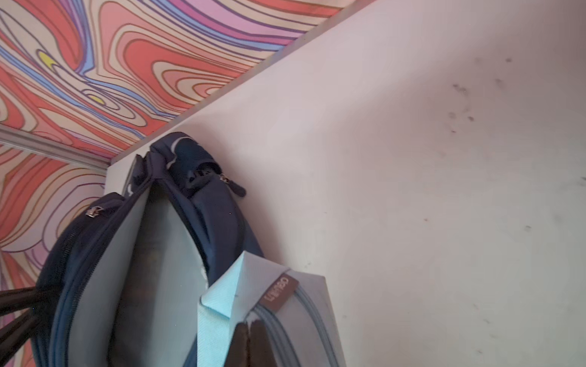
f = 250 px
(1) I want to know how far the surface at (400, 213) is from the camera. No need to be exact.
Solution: 11 in.
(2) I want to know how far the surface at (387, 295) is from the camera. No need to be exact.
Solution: 10 in.
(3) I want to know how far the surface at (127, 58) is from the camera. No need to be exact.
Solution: 17 in.
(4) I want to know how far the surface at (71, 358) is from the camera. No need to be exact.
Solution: 8 in.
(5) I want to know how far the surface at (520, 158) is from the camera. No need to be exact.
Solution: 10 in.
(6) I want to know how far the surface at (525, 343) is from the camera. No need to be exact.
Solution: 8 in.
